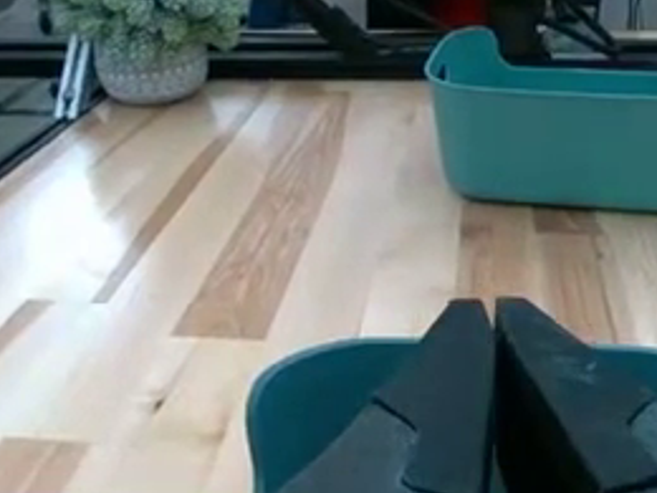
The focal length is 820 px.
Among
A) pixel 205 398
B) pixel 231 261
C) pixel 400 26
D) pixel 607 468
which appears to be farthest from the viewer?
pixel 400 26

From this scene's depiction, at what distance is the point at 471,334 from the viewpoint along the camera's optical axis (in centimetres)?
9.2

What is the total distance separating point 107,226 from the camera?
0.511 metres

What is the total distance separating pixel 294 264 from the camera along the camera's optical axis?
45.5cm

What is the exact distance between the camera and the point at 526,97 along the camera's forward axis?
17.49 inches

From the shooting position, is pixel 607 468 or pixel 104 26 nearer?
pixel 607 468

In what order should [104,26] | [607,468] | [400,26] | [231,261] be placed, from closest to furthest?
1. [607,468]
2. [231,261]
3. [104,26]
4. [400,26]

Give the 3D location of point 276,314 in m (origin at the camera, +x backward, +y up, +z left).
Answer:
(-0.410, -0.033, 0.024)

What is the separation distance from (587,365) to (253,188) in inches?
18.64

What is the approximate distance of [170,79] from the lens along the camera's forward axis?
67.7 cm

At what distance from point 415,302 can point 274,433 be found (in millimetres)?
189

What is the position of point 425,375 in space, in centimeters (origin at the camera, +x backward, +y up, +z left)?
(-8.2, -1.3, -1.0)

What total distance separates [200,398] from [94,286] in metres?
0.120

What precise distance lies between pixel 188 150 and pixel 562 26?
0.335 metres

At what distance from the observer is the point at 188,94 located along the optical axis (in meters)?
0.701

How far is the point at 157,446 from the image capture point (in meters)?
0.335

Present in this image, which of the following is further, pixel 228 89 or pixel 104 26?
pixel 228 89

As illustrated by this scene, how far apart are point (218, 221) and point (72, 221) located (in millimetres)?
91

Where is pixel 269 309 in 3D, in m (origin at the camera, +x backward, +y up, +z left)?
(-0.415, -0.031, 0.028)

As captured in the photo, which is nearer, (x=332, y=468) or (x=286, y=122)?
(x=332, y=468)

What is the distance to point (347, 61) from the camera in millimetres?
734

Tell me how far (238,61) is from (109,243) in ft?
1.040

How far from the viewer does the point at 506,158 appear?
0.475m
